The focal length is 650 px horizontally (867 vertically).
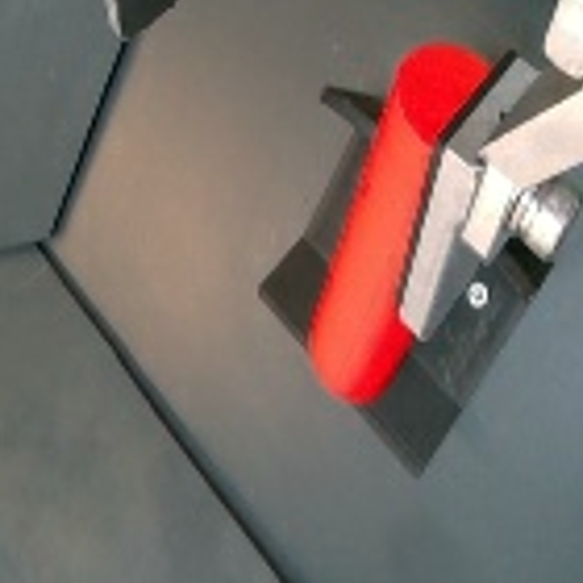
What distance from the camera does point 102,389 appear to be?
469 mm

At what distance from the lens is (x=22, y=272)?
498 mm

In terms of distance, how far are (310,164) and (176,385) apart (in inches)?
6.21

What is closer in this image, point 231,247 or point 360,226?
point 360,226

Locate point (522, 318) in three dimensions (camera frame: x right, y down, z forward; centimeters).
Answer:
(12.3, 1.1, 35.9)

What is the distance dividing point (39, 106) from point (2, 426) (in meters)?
0.176

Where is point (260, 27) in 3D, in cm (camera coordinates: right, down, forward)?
(-2.0, -12.6, 40.6)

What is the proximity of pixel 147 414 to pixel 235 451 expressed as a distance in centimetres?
6.8

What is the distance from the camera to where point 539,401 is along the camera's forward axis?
0.360m

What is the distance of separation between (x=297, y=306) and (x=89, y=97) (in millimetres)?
200

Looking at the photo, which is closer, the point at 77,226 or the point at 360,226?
the point at 360,226

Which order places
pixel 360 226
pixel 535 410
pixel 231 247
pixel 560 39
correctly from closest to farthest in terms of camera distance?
pixel 560 39, pixel 360 226, pixel 535 410, pixel 231 247

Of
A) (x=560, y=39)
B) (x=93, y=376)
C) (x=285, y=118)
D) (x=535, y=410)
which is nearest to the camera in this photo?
(x=560, y=39)

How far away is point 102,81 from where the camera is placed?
1.481 feet

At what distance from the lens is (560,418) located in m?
0.356

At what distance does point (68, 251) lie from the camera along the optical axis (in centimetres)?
49.7

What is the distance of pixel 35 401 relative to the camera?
1.519ft

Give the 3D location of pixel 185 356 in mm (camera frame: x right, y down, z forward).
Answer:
(-76, 34, 459)

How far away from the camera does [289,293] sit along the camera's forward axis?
1.262 feet

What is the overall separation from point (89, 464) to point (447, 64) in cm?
32.1

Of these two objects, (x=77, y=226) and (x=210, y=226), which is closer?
(x=210, y=226)

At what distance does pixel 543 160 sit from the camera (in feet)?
0.363

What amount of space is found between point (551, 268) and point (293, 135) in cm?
15.9
